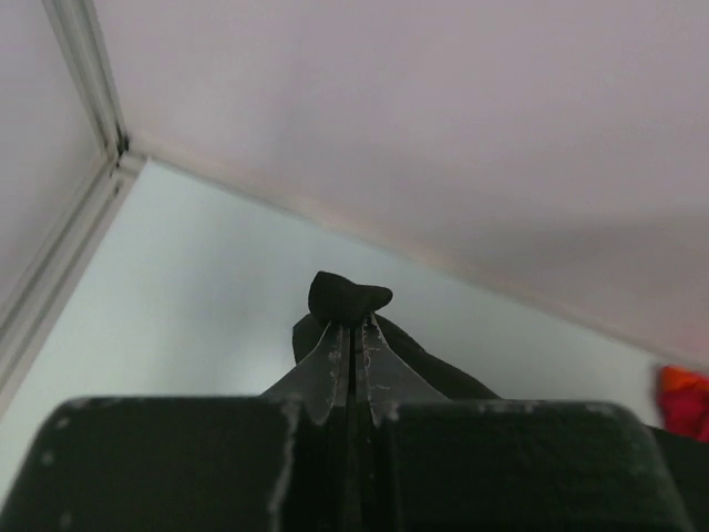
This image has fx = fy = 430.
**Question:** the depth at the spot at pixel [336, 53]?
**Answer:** Roughly 16.2 in

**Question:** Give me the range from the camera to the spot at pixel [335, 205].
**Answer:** Roughly 25.5 in

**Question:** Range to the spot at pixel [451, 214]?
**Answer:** Roughly 23.5 in

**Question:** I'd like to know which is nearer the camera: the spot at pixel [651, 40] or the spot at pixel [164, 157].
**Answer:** The spot at pixel [651, 40]

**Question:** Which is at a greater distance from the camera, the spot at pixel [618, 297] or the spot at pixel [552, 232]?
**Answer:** The spot at pixel [618, 297]

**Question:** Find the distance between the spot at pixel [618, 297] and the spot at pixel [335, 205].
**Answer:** Roughly 18.6 in

